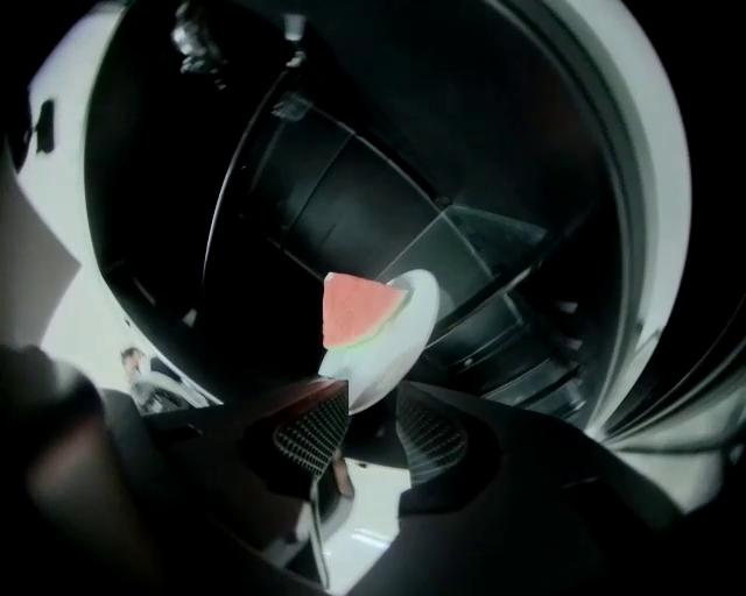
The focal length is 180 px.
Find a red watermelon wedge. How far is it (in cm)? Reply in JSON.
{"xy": [356, 307], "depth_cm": 14.9}
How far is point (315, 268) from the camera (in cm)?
38.4
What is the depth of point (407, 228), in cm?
32.6
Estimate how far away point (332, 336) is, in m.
0.149
